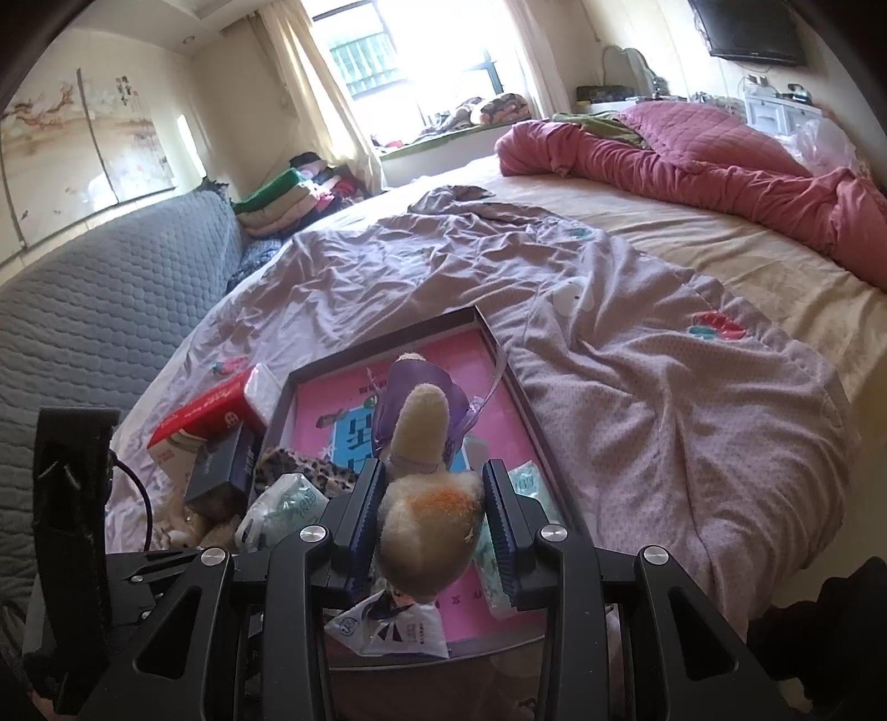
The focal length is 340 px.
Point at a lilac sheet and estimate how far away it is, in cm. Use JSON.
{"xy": [700, 434], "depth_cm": 18.8}
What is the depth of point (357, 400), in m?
0.337
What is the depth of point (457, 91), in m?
2.607
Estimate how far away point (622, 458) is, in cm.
19.9
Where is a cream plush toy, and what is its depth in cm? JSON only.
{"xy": [432, 509], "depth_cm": 9.6}
